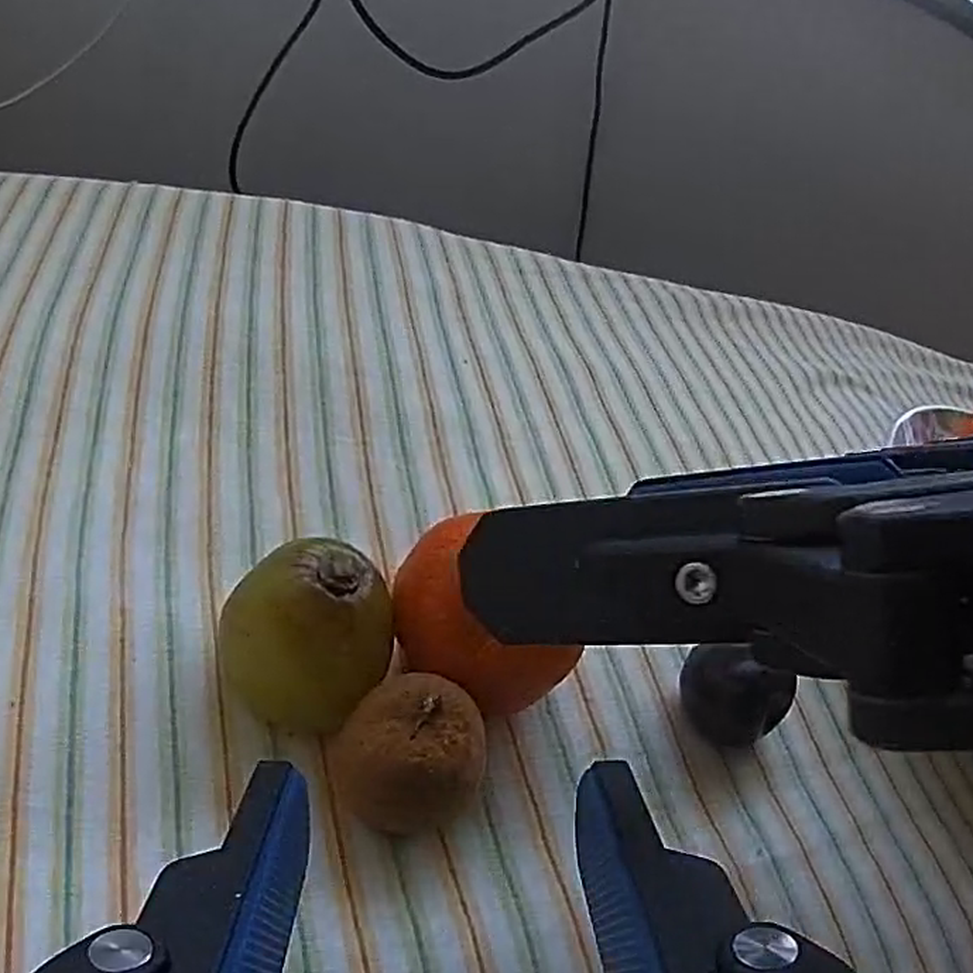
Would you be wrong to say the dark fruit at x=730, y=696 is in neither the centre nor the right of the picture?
Yes
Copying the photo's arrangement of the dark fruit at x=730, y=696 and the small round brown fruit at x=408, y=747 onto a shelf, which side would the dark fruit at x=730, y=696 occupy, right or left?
Right
